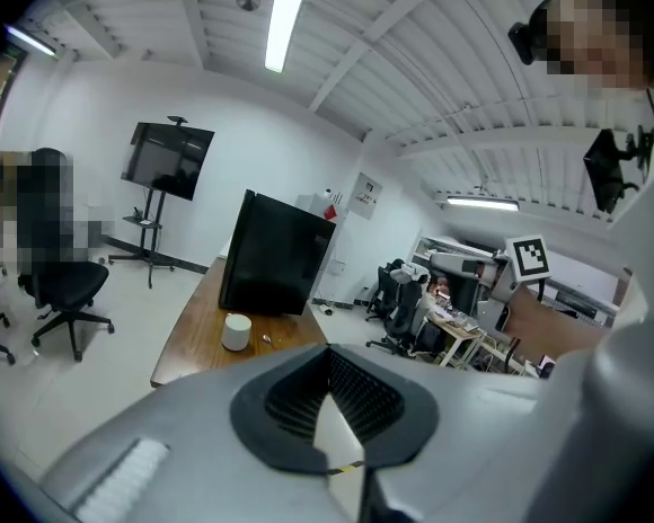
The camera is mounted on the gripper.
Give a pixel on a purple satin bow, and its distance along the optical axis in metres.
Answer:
I'd need a view that shows the purple satin bow, and this one doesn't.
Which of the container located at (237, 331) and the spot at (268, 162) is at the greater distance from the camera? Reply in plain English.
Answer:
When the container located at (237, 331) and the spot at (268, 162) are compared by camera distance, the farther is the spot at (268, 162).
